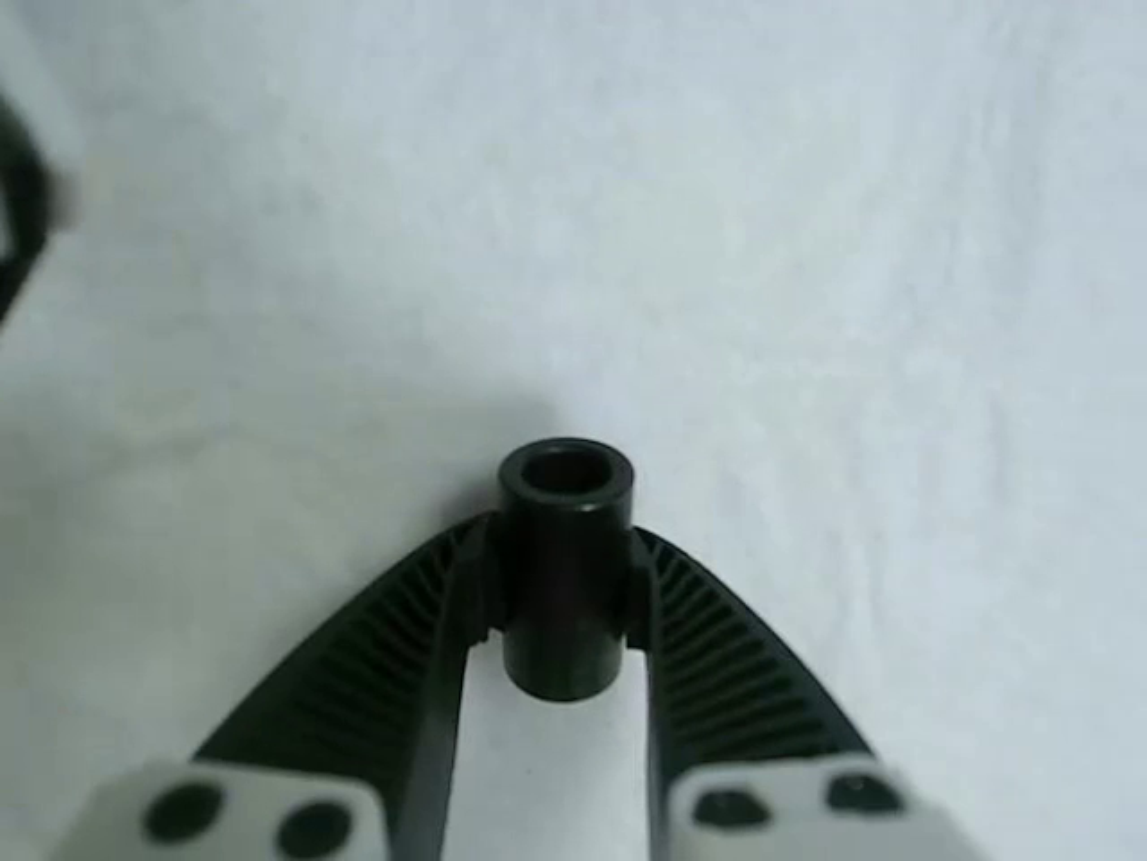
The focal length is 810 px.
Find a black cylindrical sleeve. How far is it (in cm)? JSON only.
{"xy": [565, 565], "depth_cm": 11.2}
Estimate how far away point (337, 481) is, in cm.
12.4
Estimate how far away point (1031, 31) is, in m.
0.12
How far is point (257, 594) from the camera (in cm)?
12.5
